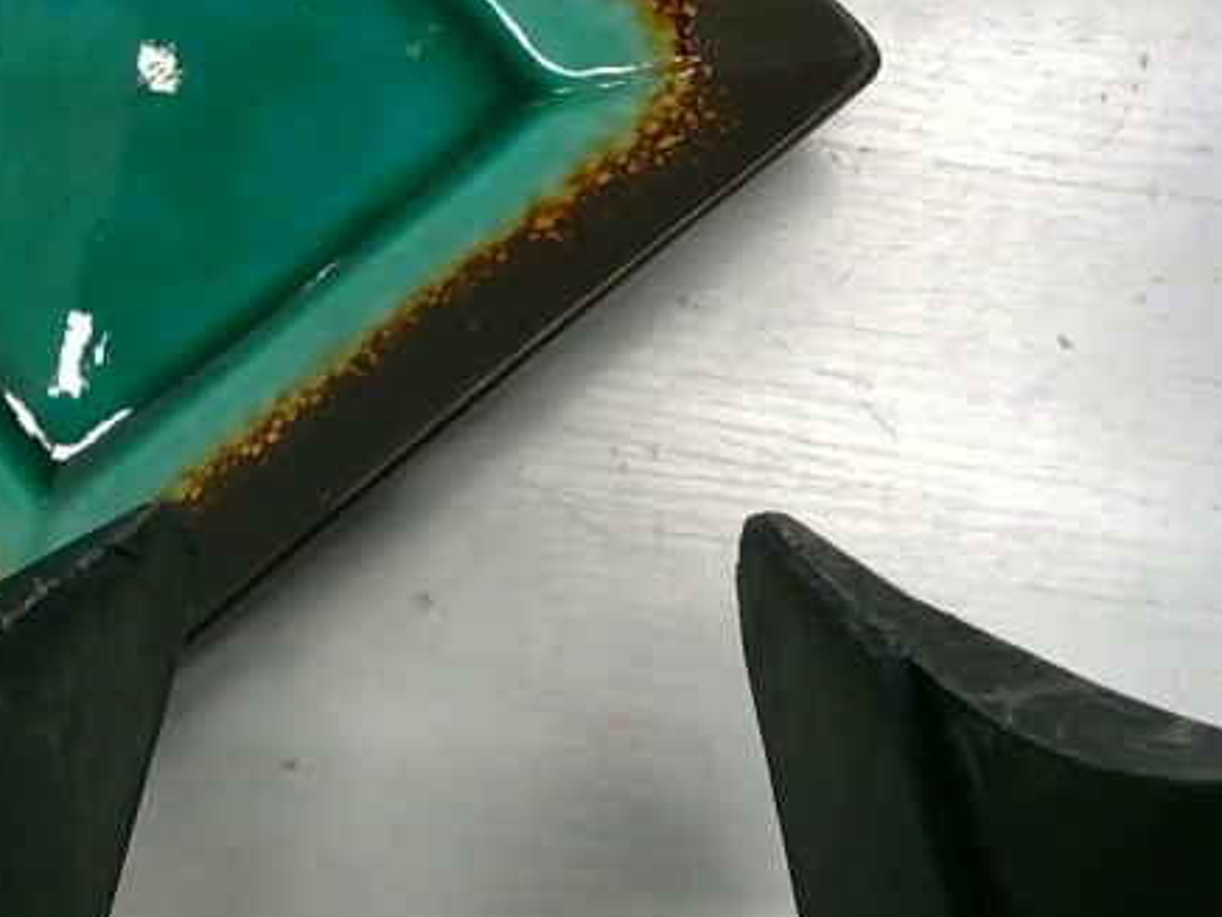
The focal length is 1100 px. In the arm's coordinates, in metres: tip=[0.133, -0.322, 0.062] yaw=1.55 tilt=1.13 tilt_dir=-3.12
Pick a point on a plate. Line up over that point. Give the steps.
Plate: pixel (141, 110)
Where the gripper would land: (494, 571)
Gap right in the picture ≈ -0.071 m
Gap up in the picture ≈ 0.091 m
Picture right, in the arm's axes = (cos(yaw), sin(yaw)) = (cos(1.55), sin(1.55)) = (0.021, 1.000)
Picture up, in the arm's axes = (-sin(yaw), cos(yaw)) = (-1.000, 0.021)
Move = gap right * picture right + gap up * picture up = -0.071 * (0.021, 1.000) + 0.091 * (-1.000, 0.021) = (-0.092, -0.069) m
Target = tip + move = (0.133, -0.322) + (-0.092, -0.069) = (0.041, -0.391) m
Distance to move = sqrt((-0.092)^2 + (-0.069)^2) = 0.115 m
Lined up to begin with (within 0.02 m)? 0.115 >= 0.02, so no
